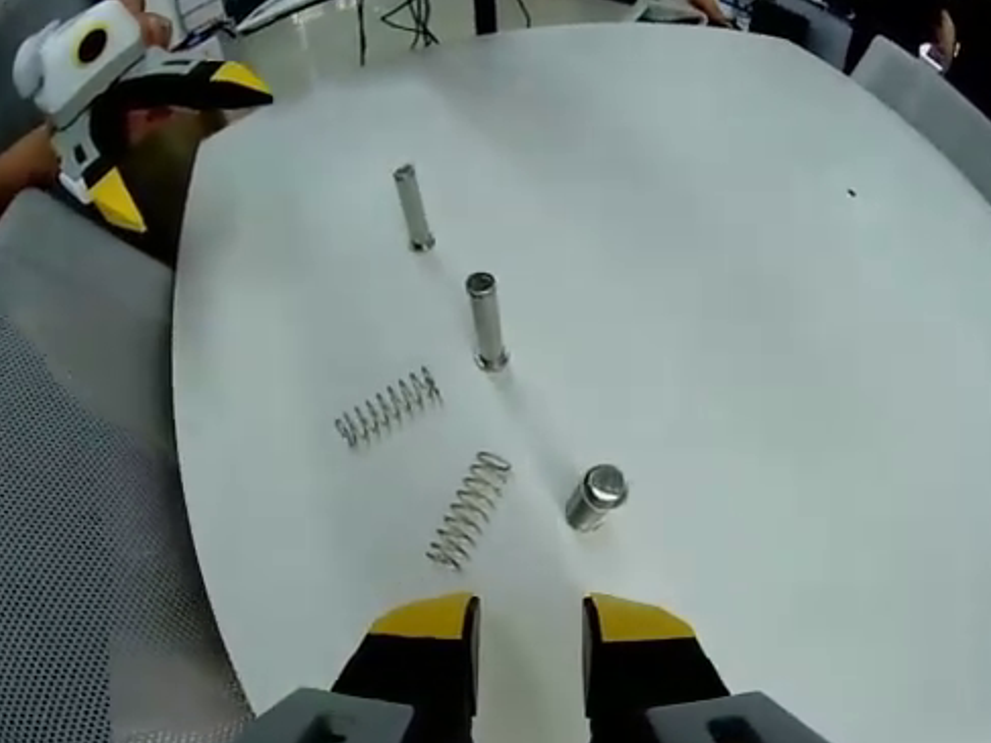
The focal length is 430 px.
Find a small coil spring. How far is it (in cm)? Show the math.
Position in the image: (481, 491)
Edge pixels: (443, 564), (497, 456)
Size in the image = √((497 − 443)² + (564 − 456)²) = 121 px
Actual size ≈ 5.3 cm
Distance = focal length × actual size / size in the image = 430 × 5.3 / 121 = 18.8 cm
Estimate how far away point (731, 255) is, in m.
0.243
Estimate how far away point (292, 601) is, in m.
0.165
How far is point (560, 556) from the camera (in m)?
0.173
